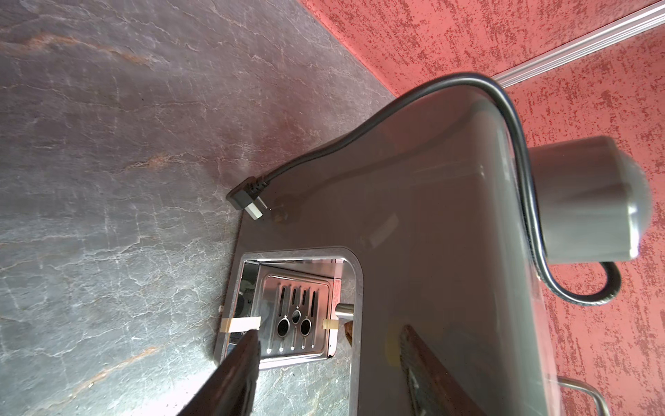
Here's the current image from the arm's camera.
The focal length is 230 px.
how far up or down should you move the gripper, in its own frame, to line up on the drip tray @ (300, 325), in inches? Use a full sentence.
The up/down offset of the drip tray @ (300, 325) from the tool axis, in the gripper's frame, is 6.8 inches down.

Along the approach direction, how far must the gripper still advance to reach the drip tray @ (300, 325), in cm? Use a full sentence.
The approach depth from the fingertips to the drip tray @ (300, 325) is about 14.0 centimeters.

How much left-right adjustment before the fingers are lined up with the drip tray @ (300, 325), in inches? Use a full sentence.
The lateral offset of the drip tray @ (300, 325) from the gripper fingertips is 1.5 inches to the left.

